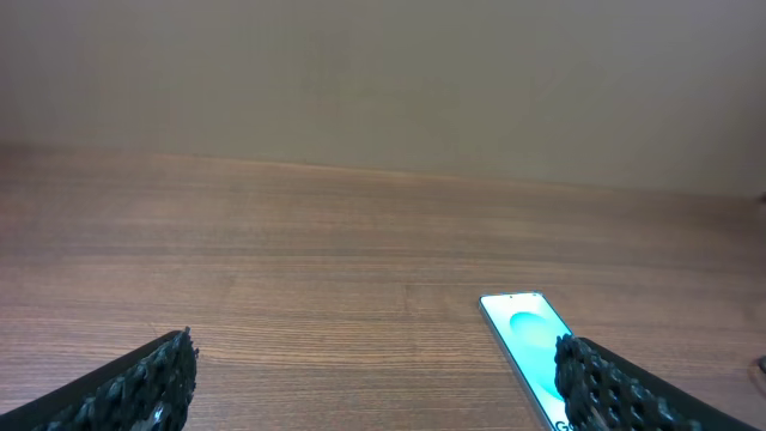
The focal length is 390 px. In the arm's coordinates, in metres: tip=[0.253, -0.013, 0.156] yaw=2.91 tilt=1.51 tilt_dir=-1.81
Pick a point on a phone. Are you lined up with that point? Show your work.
Phone: pixel (528, 325)
Going straight down, the gripper lands: below the image
Gap right in the image: about 0.148 m
Gap up in the image: about 0.187 m
Image right, in the arm's axes = (cos(yaw), sin(yaw)) = (cos(2.91), sin(2.91)) = (-0.973, 0.230)
Image up, in the arm's axes = (-sin(yaw), cos(yaw)) = (-0.230, -0.973)
Move = gap right * image right + gap up * image up = 0.148 * (-0.973, 0.230) + 0.187 * (-0.230, -0.973) = (-0.187, -0.148) m
Goal = tip + move = (0.253, -0.013) + (-0.187, -0.148) = (0.066, -0.161) m
Distance to move = sqrt((-0.187)^2 + (-0.148)^2) = 0.238 m
Lined up (within 0.02 m)? 0.238 >= 0.02, so no
